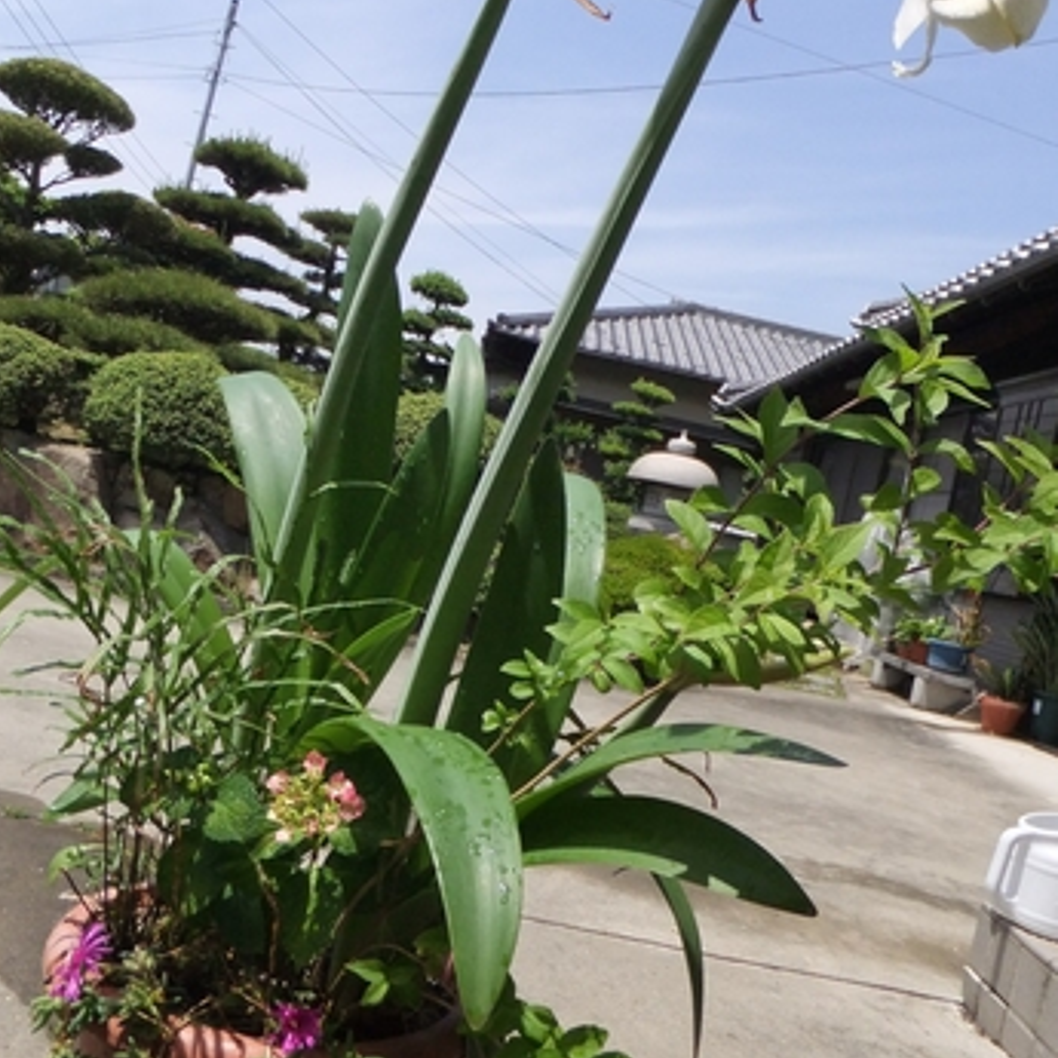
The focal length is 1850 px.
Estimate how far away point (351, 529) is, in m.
1.202
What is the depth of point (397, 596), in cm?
120.4
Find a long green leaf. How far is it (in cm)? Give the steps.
Pixel: (348, 430)
Edges: (317, 602), (375, 207)
Size in pixels = sqrt((375 - 317)**2 + (602 - 207)**2) = 399 px
True size ~ 25.9 cm
Depth = focal length * true size / size in pixels = 1850 * 25.9 / 399 = 120.1 cm
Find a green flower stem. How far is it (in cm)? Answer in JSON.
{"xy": [559, 354], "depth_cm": 111.6}
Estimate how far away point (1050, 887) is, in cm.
174.4
